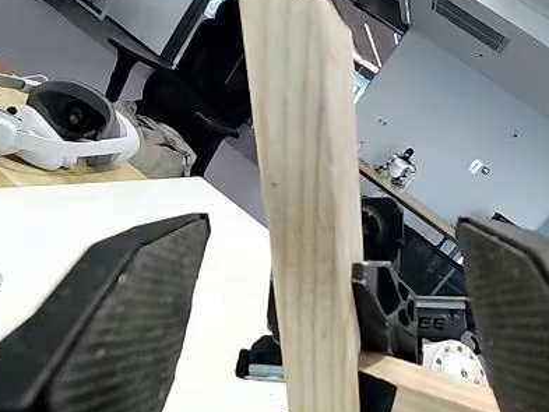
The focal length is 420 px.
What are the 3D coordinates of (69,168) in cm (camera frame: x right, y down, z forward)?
(-33.0, -6.1, 75.2)

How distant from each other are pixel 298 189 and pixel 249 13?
41 mm

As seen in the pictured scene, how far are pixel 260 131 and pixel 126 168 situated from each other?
831mm

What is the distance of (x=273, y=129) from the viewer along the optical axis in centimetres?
10.2

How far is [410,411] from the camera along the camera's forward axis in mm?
138

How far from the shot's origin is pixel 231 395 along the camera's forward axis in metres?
0.49

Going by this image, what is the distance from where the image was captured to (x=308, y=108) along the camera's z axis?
0.10 m

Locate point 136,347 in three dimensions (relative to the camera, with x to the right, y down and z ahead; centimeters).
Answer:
(-2.2, 2.2, 7.1)

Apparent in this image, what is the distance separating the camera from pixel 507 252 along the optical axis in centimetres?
6.8

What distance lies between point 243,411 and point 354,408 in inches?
15.39

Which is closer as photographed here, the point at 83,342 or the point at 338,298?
the point at 83,342

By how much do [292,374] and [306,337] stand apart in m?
0.01

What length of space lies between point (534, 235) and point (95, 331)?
0.233 feet

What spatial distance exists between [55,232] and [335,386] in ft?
1.76

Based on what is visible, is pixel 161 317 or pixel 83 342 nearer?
pixel 83 342

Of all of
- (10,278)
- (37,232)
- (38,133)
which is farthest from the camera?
(38,133)

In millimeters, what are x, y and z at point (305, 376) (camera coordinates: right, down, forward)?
(9, 51, 126)

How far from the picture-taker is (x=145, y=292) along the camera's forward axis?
7.4cm

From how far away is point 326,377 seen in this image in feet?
0.41

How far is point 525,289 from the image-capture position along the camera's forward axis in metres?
0.06

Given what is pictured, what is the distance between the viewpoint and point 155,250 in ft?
0.25

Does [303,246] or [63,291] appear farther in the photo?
[303,246]

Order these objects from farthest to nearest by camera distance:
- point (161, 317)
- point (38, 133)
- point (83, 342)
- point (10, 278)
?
point (38, 133) → point (10, 278) → point (161, 317) → point (83, 342)
